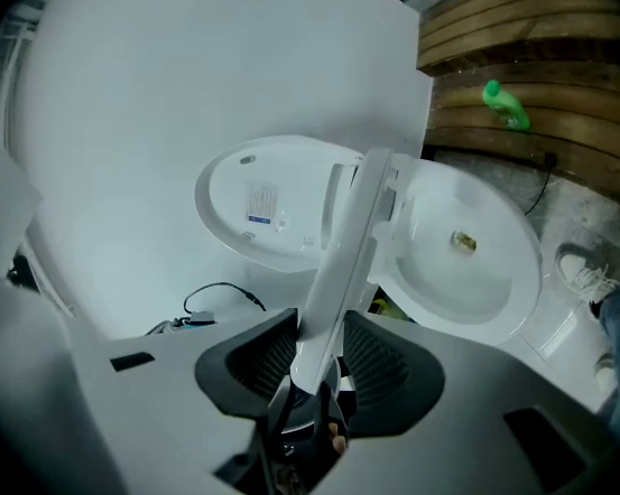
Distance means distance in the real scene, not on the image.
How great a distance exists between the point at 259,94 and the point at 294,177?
301 millimetres

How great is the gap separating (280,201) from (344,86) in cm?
45.9

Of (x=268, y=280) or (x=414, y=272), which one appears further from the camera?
(x=268, y=280)

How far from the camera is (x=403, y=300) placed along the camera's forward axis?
0.369 meters

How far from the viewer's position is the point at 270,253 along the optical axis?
23.69 inches

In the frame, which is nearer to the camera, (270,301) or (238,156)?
(238,156)

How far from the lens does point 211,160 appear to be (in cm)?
45.8

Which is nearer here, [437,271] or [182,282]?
[437,271]

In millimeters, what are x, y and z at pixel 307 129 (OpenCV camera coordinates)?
(-14, -394, 491)

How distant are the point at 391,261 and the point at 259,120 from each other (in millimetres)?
599

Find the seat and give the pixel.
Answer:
(349, 251)

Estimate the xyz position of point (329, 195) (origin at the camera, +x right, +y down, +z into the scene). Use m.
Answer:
(0.058, -0.163, 0.511)

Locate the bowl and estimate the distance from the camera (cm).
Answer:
(461,251), 41.6 cm

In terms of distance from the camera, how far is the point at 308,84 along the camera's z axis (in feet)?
1.354

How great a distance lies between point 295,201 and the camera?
52.5 cm

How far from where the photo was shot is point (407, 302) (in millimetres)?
357

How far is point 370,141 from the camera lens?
53.9cm

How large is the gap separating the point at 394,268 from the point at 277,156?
0.471 meters

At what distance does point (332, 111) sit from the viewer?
0.470 meters
